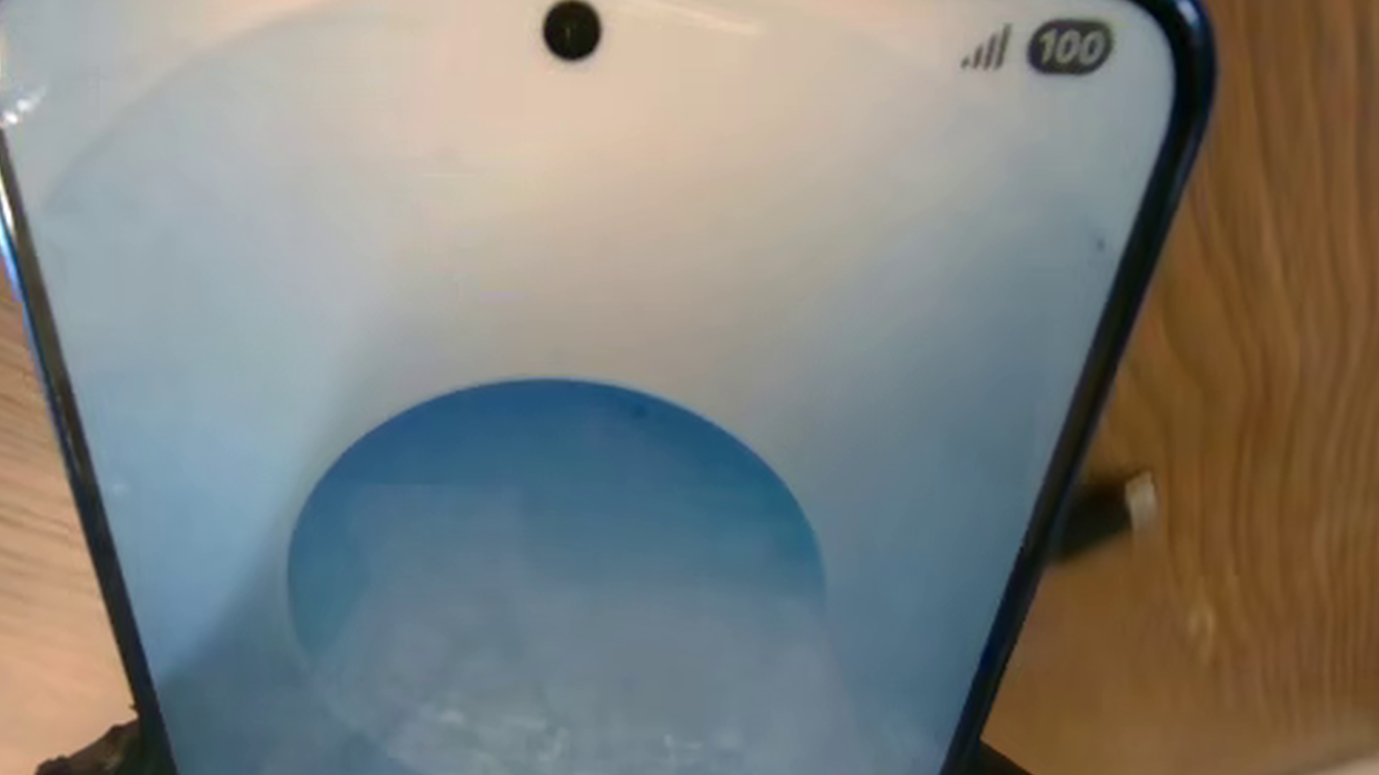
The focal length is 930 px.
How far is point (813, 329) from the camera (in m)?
0.062
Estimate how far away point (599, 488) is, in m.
0.069
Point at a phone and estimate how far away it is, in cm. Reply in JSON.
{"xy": [579, 263], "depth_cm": 6.1}
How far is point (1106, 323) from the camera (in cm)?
6.1
